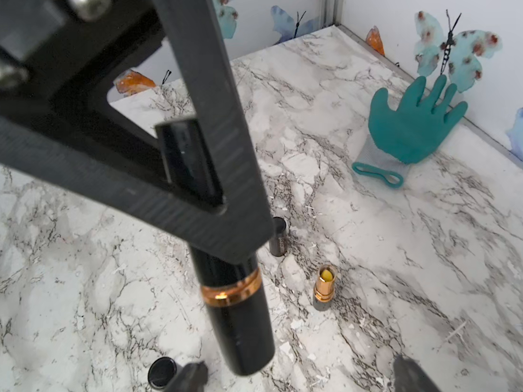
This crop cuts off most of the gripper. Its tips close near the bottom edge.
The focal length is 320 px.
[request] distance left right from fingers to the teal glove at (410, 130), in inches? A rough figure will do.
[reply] right 6 in
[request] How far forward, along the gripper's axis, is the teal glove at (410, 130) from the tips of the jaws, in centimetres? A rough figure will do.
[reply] roughly 38 cm
